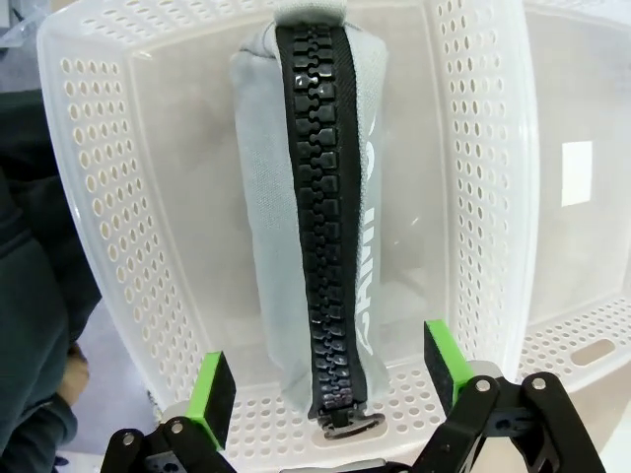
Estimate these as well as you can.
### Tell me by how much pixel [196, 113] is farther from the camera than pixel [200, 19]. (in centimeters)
3.2 cm

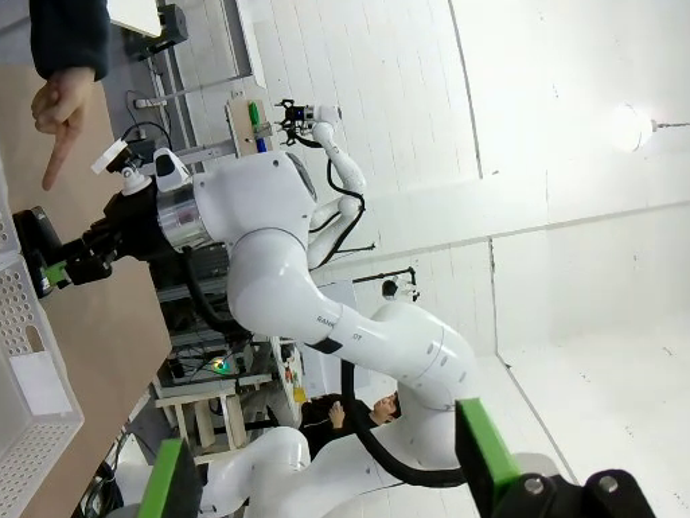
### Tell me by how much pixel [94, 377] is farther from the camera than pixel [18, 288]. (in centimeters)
21.2 cm

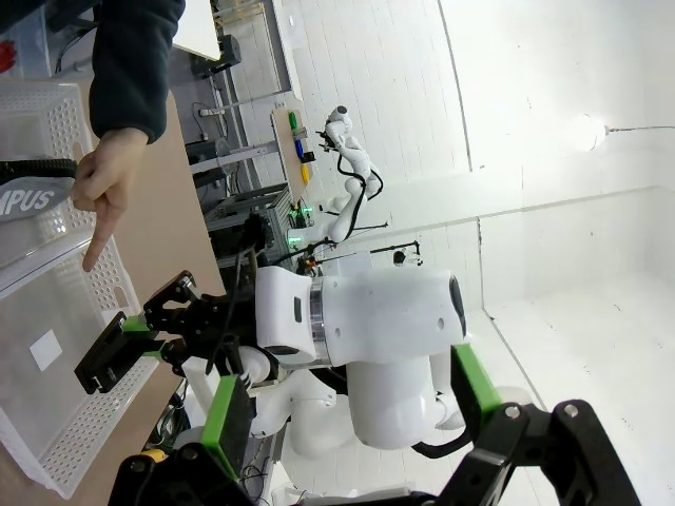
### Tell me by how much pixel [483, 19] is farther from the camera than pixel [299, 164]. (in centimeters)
39.9 cm

